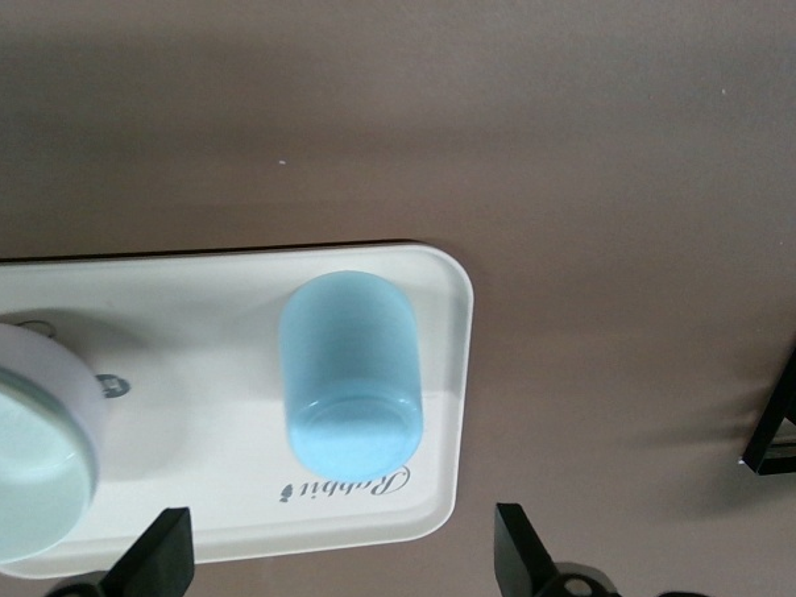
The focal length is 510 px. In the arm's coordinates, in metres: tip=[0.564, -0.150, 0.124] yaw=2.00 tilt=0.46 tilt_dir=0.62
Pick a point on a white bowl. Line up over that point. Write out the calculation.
White bowl: at (27, 401)
Where the gripper would land: (341, 424)
Offset right in the image ≈ -0.131 m
Offset up in the image ≈ 0.002 m
Image right, in the arm's axes = (cos(yaw), sin(yaw)) = (cos(2.00), sin(2.00)) = (-0.416, 0.909)
Image up, in the arm's axes = (-sin(yaw), cos(yaw)) = (-0.909, -0.416)
Move = offset right * image right + offset up * image up = -0.131 * (-0.416, 0.909) + 0.002 * (-0.909, -0.416) = (0.053, -0.120) m
Target = tip + move = (0.564, -0.150) + (0.053, -0.120) = (0.617, -0.270) m
Distance to move = sqrt(0.053^2 + (-0.120)^2) = 0.131 m
Lined up before the move (within 0.02 m)? 0.131 >= 0.02, so no
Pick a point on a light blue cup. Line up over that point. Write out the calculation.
Light blue cup: at (349, 335)
Where the gripper would land: (341, 424)
Offset right in the image ≈ 0.007 m
Offset up in the image ≈ 0.019 m
Image right, in the arm's axes = (cos(yaw), sin(yaw)) = (cos(2.00), sin(2.00)) = (-0.416, 0.909)
Image up, in the arm's axes = (-sin(yaw), cos(yaw)) = (-0.909, -0.416)
Move = offset right * image right + offset up * image up = 0.007 * (-0.416, 0.909) + 0.019 * (-0.909, -0.416) = (-0.020, -0.002) m
Target = tip + move = (0.564, -0.150) + (-0.020, -0.002) = (0.544, -0.152) m
Distance to move = sqrt((-0.020)^2 + (-0.002)^2) = 0.02010 m
Lined up before the move (within 0.02 m)? 0.02010 >= 0.02, so no
